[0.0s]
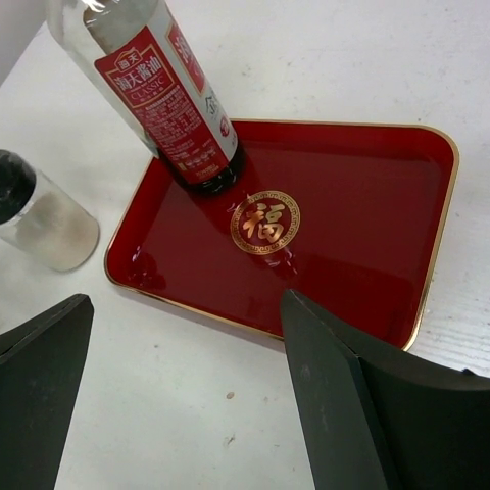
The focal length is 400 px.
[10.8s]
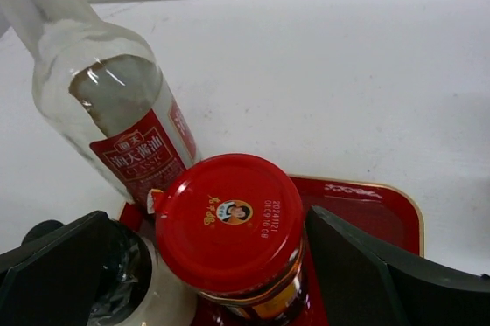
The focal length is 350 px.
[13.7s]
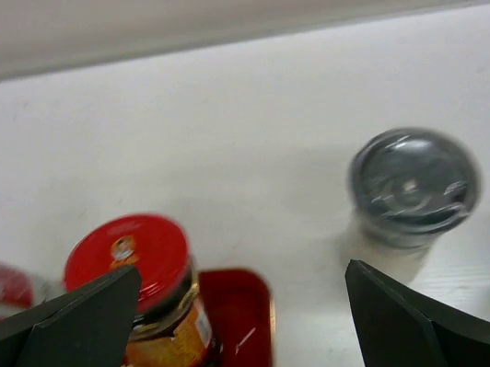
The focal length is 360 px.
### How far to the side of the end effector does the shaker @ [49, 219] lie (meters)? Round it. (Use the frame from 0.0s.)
0.12 m left

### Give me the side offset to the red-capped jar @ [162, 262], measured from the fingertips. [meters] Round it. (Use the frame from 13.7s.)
0.04 m left

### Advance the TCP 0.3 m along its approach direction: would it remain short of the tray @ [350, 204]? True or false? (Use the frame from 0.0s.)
False

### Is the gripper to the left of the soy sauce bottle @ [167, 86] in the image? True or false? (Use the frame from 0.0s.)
False

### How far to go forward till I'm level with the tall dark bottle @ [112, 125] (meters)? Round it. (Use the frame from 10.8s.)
Roughly 0.04 m

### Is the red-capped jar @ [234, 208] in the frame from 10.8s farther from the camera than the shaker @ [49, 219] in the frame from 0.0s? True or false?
False

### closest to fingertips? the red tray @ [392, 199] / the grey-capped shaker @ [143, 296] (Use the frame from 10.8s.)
The grey-capped shaker

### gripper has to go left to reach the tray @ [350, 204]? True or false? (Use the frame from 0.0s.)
False

